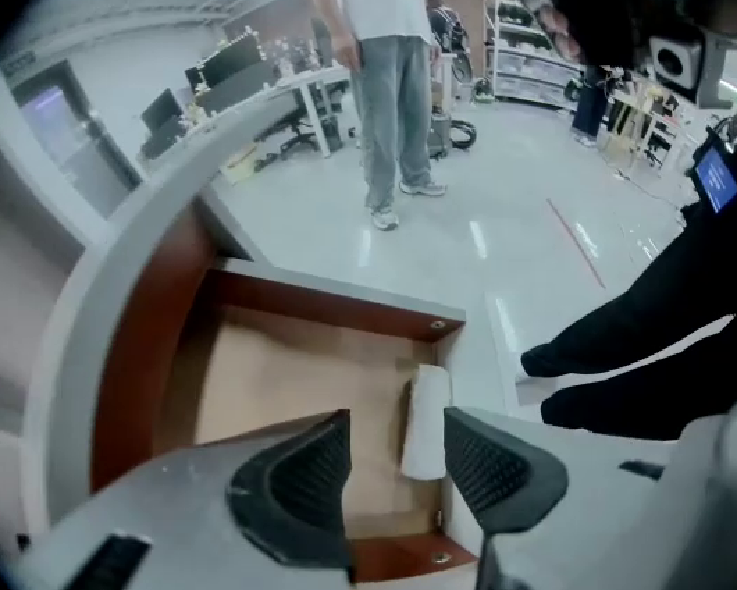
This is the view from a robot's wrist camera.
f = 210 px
Operator: What is the true 3D distance from the spot at pixel (541, 246) to the drawer seen at (285, 359)?
A. 62.0 cm B. 218.1 cm C. 116.3 cm
Robot: C
Operator: What depth would a depth sensor at the camera report for the drawer seen at (285, 359)?
A. 32.3 cm B. 4.6 cm C. 8.9 cm D. 16.9 cm
Robot: D
Operator: Guess how far the spot at pixel (295, 217) is from the lens.
A. 206.0 cm B. 142.1 cm
Robot: B
Operator: What's the distance to the spot at pixel (317, 160) from the camera position?
A. 410.6 cm B. 194.9 cm
Robot: B
Operator: Could you tell me how far apart the spot at pixel (442, 125) and the spot at pixel (449, 174) really are?
A. 38.4 cm B. 26.6 cm
Robot: A
Operator: Calculate the distance from the spot at pixel (274, 324) to the spot at pixel (273, 297).
A. 3.1 cm B. 6.1 cm
Robot: A
